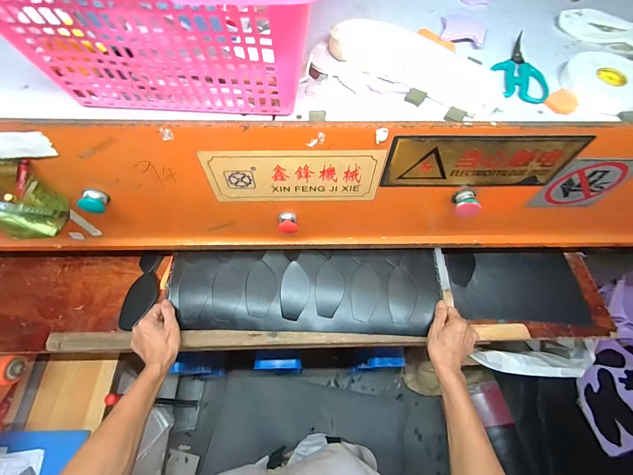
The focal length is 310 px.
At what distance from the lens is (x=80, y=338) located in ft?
2.053

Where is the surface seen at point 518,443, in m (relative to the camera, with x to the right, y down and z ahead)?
(0.641, 0.654, 0.987)

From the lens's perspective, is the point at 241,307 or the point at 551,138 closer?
the point at 551,138

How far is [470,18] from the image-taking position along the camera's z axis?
0.538m

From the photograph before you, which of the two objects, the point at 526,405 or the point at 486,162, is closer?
the point at 486,162

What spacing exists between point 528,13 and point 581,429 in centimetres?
121.8

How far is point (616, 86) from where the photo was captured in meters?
0.449

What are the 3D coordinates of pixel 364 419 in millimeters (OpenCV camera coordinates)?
(208, 787, 1342)

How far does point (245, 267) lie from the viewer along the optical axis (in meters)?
0.668

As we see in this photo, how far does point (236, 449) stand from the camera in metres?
1.282

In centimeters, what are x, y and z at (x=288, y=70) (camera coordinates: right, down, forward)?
(-3.1, -18.9, 35.0)

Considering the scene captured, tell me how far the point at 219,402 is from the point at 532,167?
4.813 feet

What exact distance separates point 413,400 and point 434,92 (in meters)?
1.379

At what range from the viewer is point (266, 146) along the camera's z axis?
1.414 feet

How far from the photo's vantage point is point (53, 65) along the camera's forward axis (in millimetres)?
362

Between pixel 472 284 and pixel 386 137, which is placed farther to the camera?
pixel 472 284

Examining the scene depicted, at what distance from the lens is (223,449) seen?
4.248ft

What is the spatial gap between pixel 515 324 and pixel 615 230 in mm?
302

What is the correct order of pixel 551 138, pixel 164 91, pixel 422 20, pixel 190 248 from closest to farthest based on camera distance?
pixel 164 91 → pixel 551 138 → pixel 422 20 → pixel 190 248

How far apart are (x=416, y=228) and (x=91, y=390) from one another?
35.17 inches

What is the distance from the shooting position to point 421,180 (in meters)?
0.497

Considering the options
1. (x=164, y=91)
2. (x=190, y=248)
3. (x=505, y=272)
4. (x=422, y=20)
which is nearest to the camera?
(x=164, y=91)

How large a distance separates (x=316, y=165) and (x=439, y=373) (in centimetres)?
41.6
